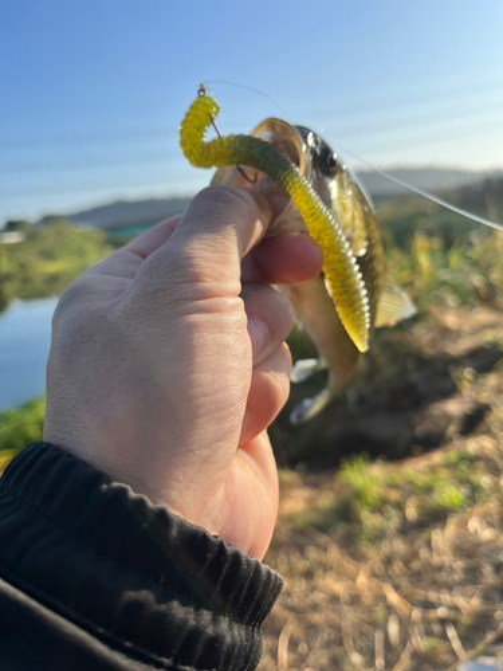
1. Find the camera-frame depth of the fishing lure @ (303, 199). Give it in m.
0.231 metres
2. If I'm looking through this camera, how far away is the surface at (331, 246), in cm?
24.8 centimetres
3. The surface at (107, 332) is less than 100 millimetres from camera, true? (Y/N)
N
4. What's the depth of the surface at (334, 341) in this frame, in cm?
31.9 centimetres
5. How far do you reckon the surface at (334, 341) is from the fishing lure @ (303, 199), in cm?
10.3 centimetres
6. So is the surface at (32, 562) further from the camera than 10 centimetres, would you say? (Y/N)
Y
